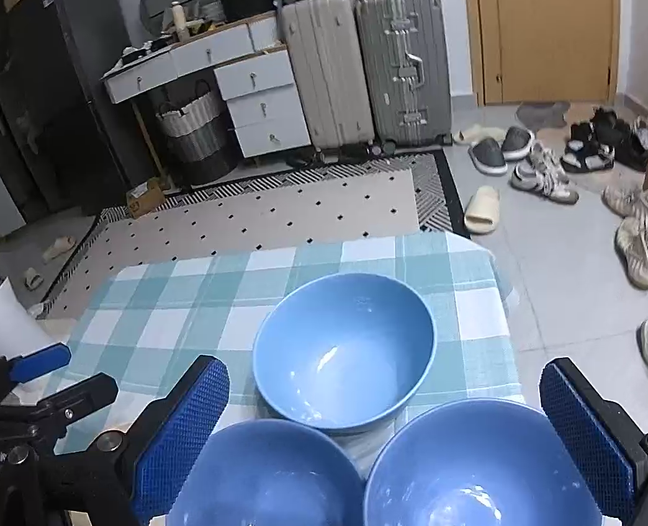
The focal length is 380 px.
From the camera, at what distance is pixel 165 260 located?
164.1cm

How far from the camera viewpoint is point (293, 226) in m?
1.574

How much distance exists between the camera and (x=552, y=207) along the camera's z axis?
1264 millimetres

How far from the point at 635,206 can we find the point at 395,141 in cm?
117.5

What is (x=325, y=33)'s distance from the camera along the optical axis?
1.476 m

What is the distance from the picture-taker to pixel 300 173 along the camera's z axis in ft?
6.192

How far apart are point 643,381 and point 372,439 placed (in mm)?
845

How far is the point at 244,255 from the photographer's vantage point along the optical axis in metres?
0.664

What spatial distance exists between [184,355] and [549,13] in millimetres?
2448

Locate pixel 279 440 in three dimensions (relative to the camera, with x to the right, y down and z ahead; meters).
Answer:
(-0.045, 0.163, 0.322)

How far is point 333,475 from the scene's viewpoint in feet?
1.004

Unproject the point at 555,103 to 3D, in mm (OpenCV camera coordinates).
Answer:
(1450, -1031, 1942)

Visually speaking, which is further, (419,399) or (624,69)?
(624,69)

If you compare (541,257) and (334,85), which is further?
(334,85)

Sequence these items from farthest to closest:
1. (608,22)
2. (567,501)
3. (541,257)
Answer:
(608,22)
(541,257)
(567,501)

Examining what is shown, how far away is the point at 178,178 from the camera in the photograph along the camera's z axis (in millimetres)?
2198

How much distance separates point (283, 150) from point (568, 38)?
1871mm
